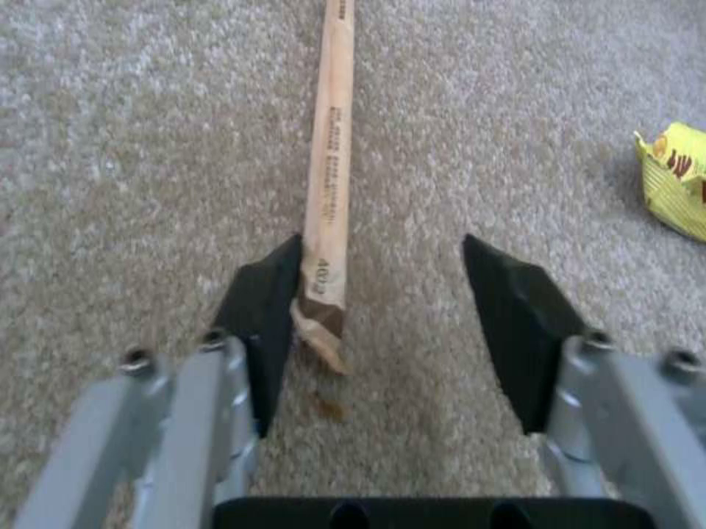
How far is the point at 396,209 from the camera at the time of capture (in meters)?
0.164

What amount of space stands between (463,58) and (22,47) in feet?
0.734

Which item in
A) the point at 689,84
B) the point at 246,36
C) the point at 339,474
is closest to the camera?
the point at 339,474

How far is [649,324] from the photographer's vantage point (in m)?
0.171

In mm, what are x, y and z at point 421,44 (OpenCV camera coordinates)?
(43, -102, 220)

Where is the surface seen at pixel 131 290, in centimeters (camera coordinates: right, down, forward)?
(-7.4, 0.7, 11.9)

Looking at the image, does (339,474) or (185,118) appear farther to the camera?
(185,118)

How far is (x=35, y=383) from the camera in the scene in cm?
10.2

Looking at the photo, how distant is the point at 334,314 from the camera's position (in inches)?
4.79

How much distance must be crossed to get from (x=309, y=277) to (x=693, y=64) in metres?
0.391

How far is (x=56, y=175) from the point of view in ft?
0.420

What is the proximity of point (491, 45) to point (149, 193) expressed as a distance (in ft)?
0.727

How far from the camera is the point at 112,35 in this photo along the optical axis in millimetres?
161

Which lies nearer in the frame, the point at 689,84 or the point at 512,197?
the point at 512,197

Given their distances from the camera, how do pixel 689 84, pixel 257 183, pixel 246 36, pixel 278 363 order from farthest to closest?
pixel 689 84, pixel 246 36, pixel 257 183, pixel 278 363

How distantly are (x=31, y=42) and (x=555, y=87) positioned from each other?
29.0 cm

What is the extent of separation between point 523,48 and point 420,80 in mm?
99

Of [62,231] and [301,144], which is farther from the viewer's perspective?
[301,144]

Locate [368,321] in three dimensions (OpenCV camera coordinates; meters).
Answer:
(0.006, 0.017, 0.138)

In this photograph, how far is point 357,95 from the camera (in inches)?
7.36

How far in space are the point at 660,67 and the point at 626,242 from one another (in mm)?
181

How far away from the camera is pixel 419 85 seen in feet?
0.668

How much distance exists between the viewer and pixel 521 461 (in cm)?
12.9
